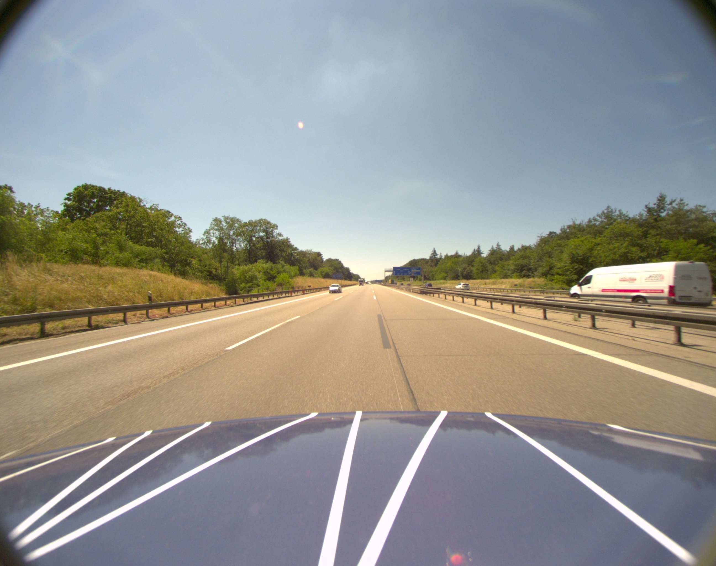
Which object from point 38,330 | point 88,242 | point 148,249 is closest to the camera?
point 38,330

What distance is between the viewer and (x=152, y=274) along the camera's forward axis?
1766 centimetres

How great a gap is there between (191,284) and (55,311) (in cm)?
998

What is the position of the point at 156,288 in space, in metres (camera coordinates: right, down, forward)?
(-12.45, 0.20, 15.42)

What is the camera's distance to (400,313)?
13.7 meters

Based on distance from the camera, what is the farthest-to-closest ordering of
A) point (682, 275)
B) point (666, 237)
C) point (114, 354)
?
point (666, 237)
point (682, 275)
point (114, 354)

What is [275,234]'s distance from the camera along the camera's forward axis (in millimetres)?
74945

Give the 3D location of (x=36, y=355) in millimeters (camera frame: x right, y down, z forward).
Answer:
(-8310, 1789, 6459)

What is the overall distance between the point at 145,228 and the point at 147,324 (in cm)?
2145

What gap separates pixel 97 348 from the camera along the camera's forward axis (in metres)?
7.07

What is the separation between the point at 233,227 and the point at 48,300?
111 feet

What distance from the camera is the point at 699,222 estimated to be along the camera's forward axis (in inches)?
1460

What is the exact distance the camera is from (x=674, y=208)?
38781 mm

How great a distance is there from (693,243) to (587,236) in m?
24.0

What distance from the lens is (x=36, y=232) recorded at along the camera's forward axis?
13251 mm

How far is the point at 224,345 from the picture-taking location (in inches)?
273

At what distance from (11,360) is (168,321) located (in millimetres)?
6461

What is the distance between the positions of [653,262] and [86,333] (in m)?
58.7

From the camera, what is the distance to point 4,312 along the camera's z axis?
8.58 meters

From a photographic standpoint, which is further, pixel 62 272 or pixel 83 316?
pixel 62 272

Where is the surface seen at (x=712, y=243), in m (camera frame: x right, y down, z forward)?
(51.62, -6.19, 36.74)

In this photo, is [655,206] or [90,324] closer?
[90,324]

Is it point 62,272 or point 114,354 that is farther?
point 62,272
